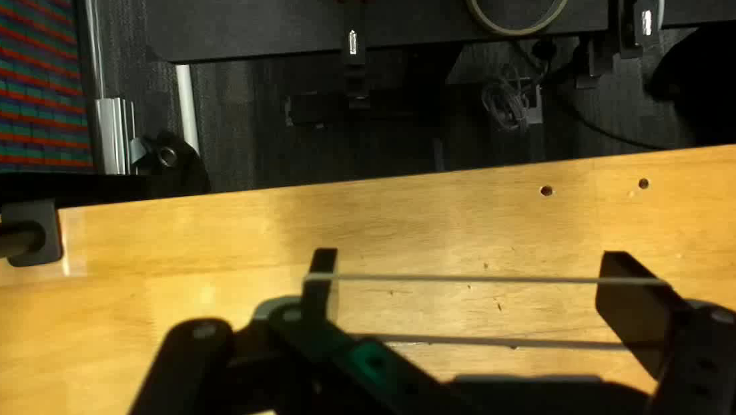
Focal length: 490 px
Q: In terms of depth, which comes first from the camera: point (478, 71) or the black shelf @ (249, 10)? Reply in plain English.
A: Weighing point (478, 71) against the black shelf @ (249, 10) for camera distance, the nearer is the black shelf @ (249, 10).
